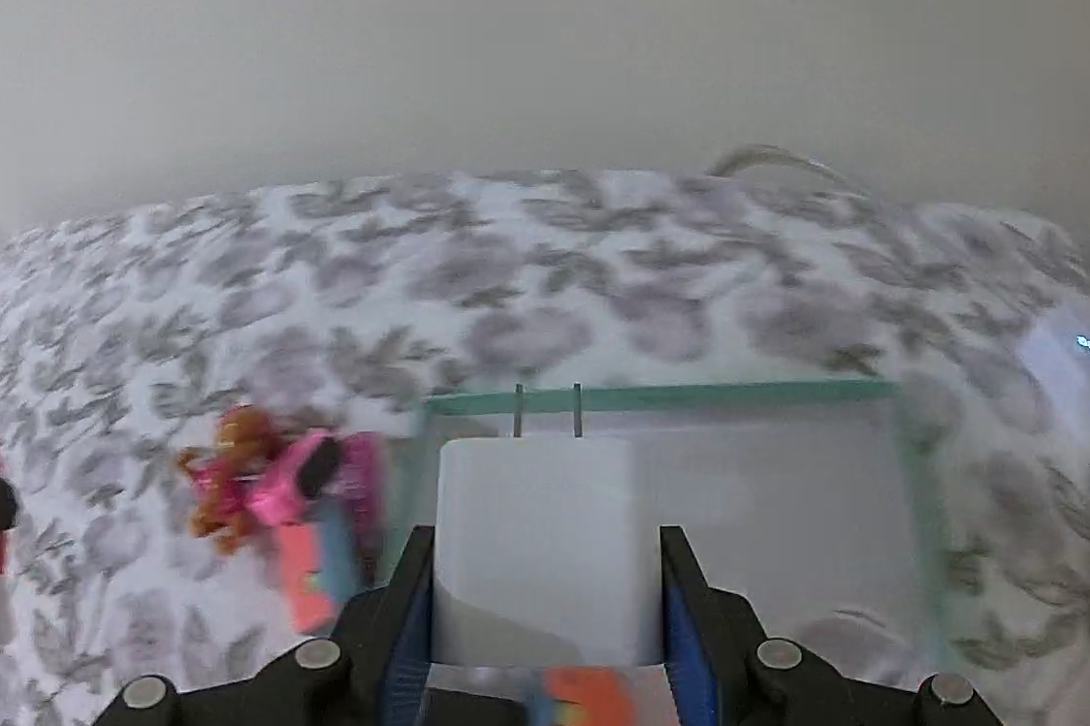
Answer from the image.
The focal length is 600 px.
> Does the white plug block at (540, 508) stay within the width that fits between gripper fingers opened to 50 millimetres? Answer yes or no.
Yes.
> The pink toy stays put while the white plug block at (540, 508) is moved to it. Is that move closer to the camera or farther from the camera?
Farther.
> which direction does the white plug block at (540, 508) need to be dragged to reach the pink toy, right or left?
Left.
